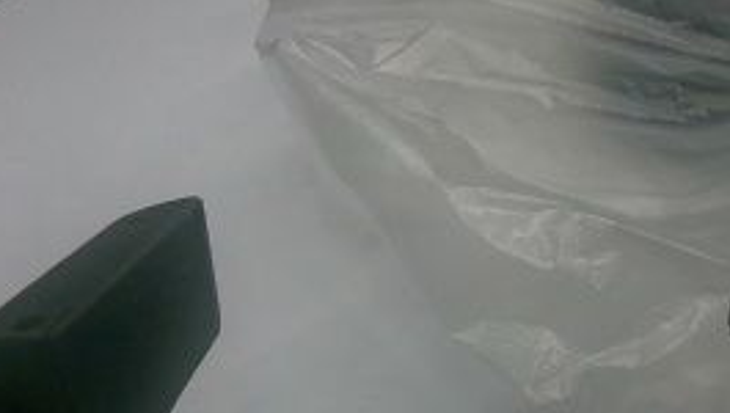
How much more distant than pixel (571, 26) is pixel (4, 37)? No need to be exact. Use a full sentence.
The offset in depth of pixel (4, 37) relative to pixel (571, 26) is 9 in.
In terms of distance to the camera, which is greater: pixel (243, 48) or pixel (712, 318)? Use a full sentence.
Between pixel (243, 48) and pixel (712, 318), the greater distance from the camera belongs to pixel (243, 48).
is pixel (243, 111) nearer to camera compared to pixel (373, 218)
(Y/N)
N
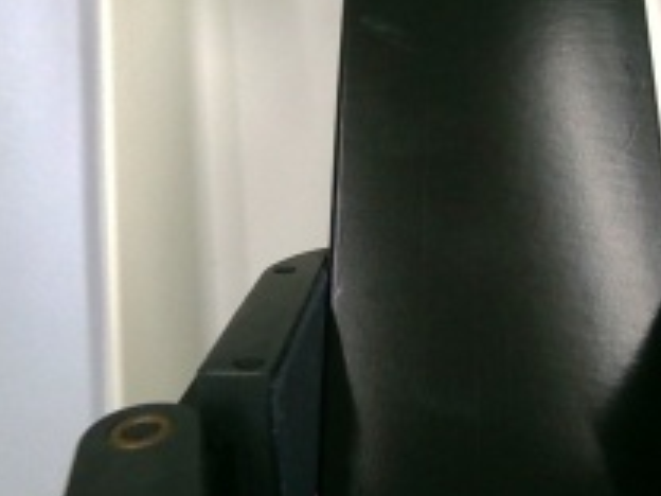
How much more distant than pixel (452, 488) is pixel (306, 192)? No need to be exact. Use a full sentence.
The offset in depth of pixel (306, 192) relative to pixel (452, 488) is 5 in.
In terms of distance to the camera, which is greater: pixel (649, 468) or pixel (115, 322)? Use a full sentence.
Between pixel (649, 468) and pixel (115, 322), the greater distance from the camera belongs to pixel (115, 322).
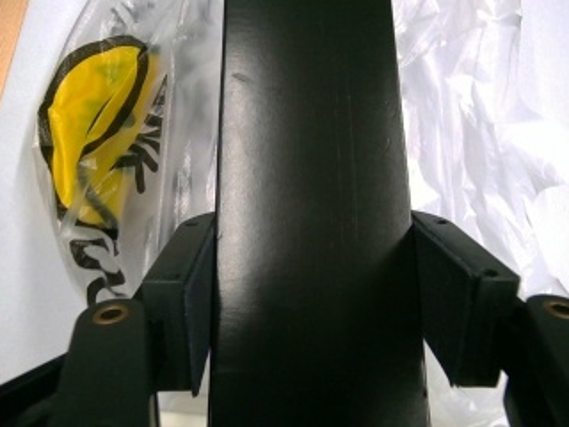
In terms of distance to the camera, which is greater: pixel (157, 298) or pixel (31, 305)? Use a full sentence.
Between pixel (157, 298) and pixel (31, 305), the greater distance from the camera belongs to pixel (31, 305).
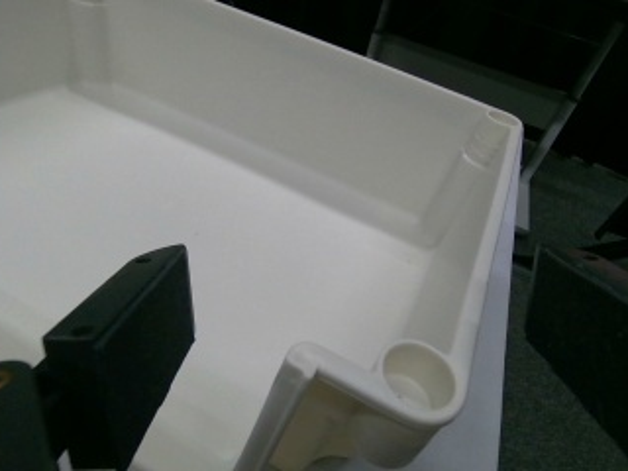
In terms of distance to the camera, which is greater: pixel (336, 120) or pixel (38, 226)? Use a full sentence.
Between pixel (336, 120) and pixel (38, 226), the greater distance from the camera belongs to pixel (336, 120).
